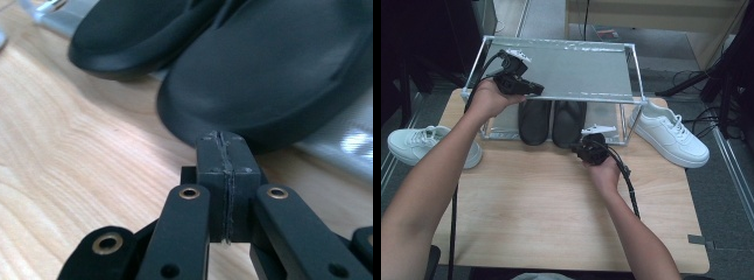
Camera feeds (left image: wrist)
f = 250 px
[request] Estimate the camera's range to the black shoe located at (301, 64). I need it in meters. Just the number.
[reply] 0.117
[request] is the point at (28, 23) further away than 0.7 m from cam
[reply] no
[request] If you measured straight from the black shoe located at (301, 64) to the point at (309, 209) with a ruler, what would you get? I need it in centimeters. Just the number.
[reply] 7.9
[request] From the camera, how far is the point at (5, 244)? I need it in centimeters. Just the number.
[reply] 14.8
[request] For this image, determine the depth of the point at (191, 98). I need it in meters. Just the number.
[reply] 0.126
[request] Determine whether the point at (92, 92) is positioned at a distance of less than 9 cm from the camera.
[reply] no
